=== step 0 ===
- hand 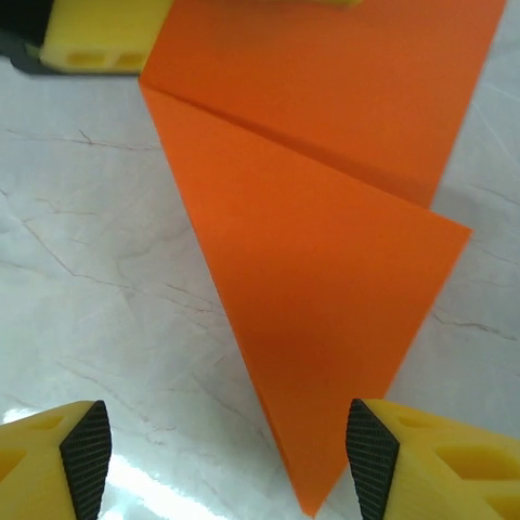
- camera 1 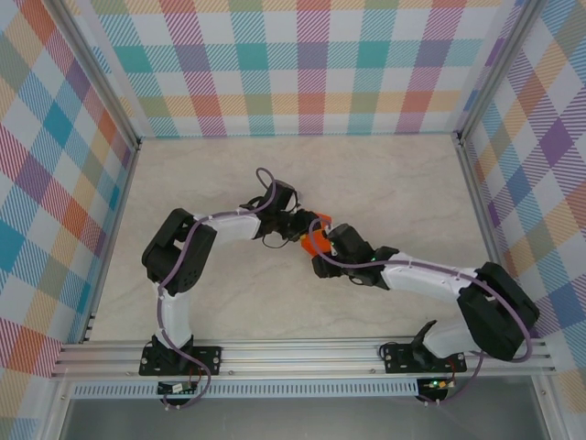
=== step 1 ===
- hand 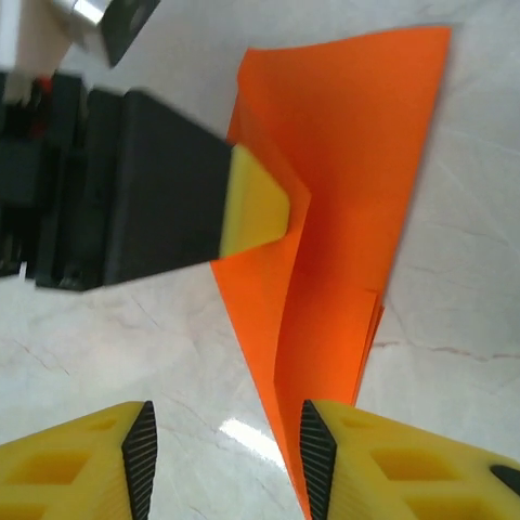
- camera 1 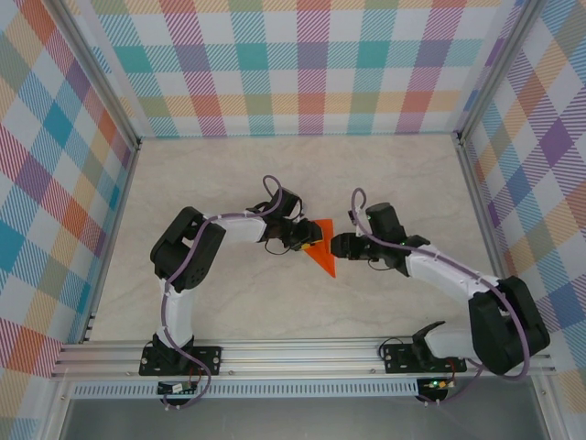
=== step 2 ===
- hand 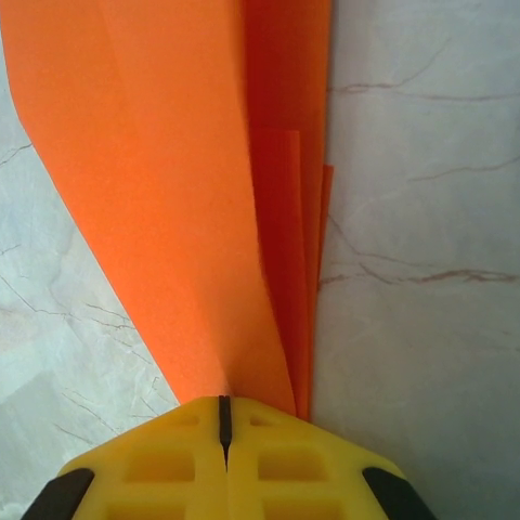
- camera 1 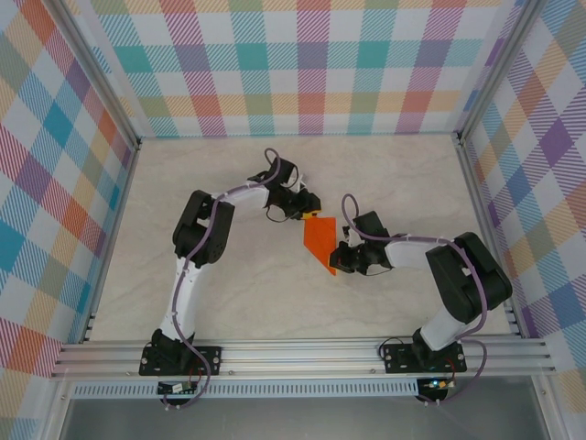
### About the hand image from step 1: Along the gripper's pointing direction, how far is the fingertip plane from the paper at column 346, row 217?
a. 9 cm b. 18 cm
a

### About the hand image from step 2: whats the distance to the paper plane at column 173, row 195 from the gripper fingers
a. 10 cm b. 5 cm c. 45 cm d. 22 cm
b

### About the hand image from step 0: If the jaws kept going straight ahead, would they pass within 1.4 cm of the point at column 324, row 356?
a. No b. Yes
a

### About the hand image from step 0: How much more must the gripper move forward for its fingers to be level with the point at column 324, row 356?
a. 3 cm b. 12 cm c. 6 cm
a

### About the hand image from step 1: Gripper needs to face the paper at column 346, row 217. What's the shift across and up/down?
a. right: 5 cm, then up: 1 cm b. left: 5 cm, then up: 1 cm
a

